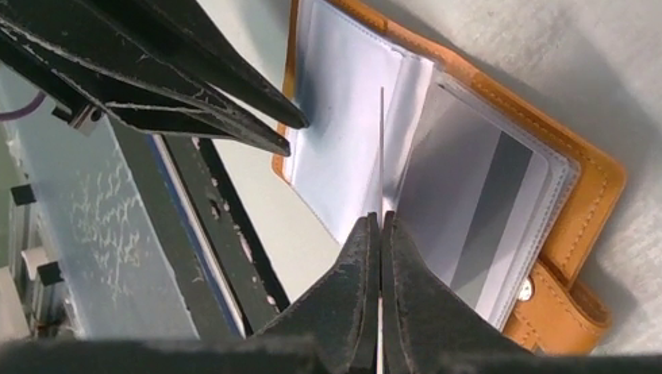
the spot at (504, 147) range from camera - 17 cm.
the spot at (397, 116) range from camera - 21 cm.
the spot at (600, 56) range from camera - 15 cm.
the spot at (238, 250) range from camera - 36 cm.
the spot at (126, 159) range from camera - 48 cm.
the spot at (223, 84) range from camera - 24 cm.
